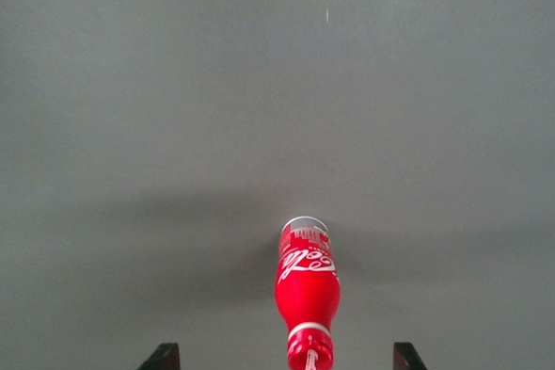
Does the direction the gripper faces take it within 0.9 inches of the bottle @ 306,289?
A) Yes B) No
A)

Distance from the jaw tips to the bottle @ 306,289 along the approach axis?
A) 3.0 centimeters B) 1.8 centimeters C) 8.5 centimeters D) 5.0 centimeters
C)

